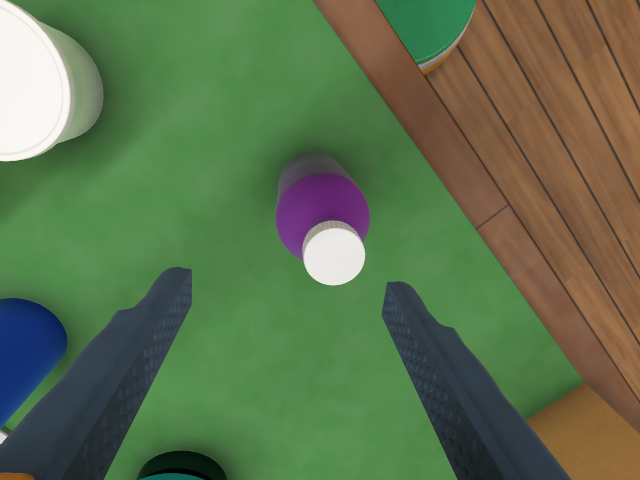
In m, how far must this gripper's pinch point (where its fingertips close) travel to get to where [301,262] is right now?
0.301

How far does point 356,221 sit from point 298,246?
0.046 m

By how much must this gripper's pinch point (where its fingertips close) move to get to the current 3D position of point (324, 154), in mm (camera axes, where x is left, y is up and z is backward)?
(-17, 114, -252)

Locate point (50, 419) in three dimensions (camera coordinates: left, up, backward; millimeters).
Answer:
(54, -36, -78)

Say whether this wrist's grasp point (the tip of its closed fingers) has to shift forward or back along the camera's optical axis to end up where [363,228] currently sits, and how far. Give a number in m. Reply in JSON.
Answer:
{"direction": "forward", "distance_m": 0.129}

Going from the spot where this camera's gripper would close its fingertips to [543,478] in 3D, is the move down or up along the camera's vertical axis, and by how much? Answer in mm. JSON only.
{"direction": "down", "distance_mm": 24}

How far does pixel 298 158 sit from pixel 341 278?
0.195 metres

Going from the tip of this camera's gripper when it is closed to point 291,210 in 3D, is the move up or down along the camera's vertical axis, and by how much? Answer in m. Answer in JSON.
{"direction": "up", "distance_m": 0.044}

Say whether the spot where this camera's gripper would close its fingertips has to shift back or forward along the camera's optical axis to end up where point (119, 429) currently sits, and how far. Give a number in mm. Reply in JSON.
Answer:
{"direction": "back", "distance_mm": 75}

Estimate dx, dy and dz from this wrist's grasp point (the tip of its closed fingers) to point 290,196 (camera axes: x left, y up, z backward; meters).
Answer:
(0.009, 0.055, -0.126)

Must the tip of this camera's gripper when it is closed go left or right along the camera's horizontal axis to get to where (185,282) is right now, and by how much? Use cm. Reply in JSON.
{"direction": "left", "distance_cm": 3.9}

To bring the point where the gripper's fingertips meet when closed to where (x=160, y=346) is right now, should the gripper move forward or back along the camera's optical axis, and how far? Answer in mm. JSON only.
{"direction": "back", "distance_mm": 46}

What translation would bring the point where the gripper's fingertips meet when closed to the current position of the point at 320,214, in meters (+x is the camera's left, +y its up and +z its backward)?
(-0.013, 0.040, -0.101)

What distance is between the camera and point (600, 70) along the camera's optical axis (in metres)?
1.186

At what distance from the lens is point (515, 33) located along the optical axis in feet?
3.716

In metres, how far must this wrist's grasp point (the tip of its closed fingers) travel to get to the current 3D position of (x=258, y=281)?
0.312

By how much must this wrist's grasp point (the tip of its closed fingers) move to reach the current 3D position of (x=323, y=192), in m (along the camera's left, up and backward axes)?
(-0.015, 0.057, -0.115)

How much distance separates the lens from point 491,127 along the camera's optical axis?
121.7cm

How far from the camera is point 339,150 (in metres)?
0.427

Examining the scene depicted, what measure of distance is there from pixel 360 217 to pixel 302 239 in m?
0.048
